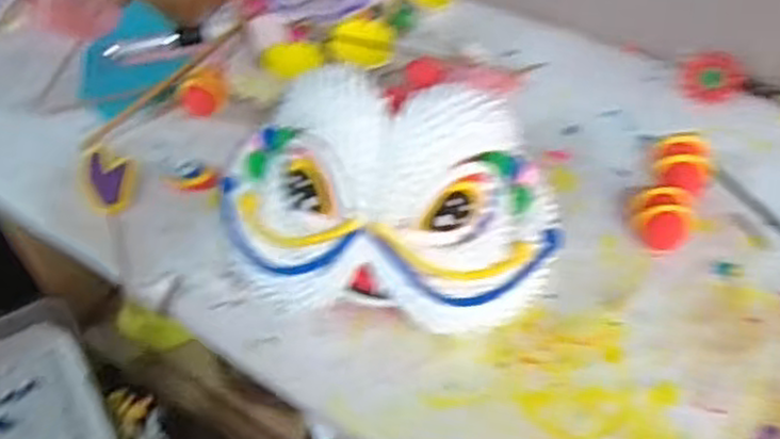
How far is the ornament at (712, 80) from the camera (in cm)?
68.7
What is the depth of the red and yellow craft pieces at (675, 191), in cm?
60.5
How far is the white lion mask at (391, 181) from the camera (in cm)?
53.8
